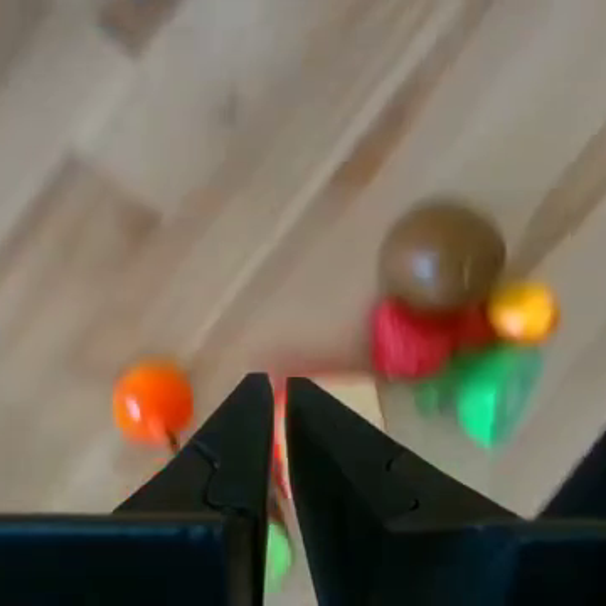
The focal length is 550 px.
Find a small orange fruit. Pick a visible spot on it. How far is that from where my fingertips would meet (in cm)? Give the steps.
Where the fingertips would meet: at (274, 401), depth ≈ 11.0 cm
Small orange fruit: at (150, 396), depth ≈ 21.1 cm
Ahead = object depth - fingertip depth = 21.1 - 11.0 = 10.1 cm
Right of the fingertips ≈ -3.9 cm
Down from the fingertips ≈ 1.6 cm
Straight-line distance = √(ahead² + right² + down²) = √(10.1² + (-3.9)² + 1.6²) = 10.9 cm
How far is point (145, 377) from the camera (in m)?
0.216
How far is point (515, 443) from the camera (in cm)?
29.6
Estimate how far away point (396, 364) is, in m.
0.233
